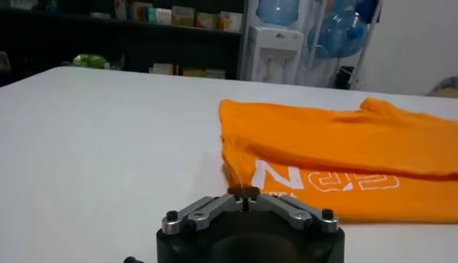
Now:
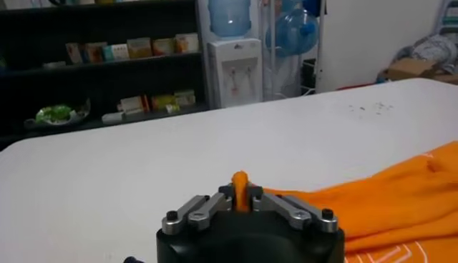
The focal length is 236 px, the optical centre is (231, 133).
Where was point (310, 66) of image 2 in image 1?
[347, 73]
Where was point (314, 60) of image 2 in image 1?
[352, 68]
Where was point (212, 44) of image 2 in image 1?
[255, 28]
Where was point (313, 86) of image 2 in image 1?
hidden
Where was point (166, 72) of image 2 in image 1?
[202, 47]
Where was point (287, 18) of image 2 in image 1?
[336, 18]
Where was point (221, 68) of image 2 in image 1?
[258, 54]
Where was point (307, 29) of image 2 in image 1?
[354, 32]
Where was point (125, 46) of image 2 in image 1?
[169, 11]
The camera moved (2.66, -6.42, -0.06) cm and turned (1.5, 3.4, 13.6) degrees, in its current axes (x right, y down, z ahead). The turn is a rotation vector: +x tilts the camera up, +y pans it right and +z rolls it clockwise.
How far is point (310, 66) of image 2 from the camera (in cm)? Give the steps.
In image 1: (347, 73)
Lens distortion: small
Without the rotation = (347, 73) rotated by (-1.5, -3.4, -13.6) degrees = (314, 58)
Disparity in y = 58 - 66 = -8 px, too small to triangulate
Depth ~ 180.4 cm
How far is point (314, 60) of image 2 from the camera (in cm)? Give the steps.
In image 1: (352, 68)
Lens distortion: small
Without the rotation = (352, 68) rotated by (-1.5, -3.4, -13.6) degrees = (317, 52)
Disparity in y = 52 - 60 = -8 px, too small to triangulate
Depth ~ 182.1 cm
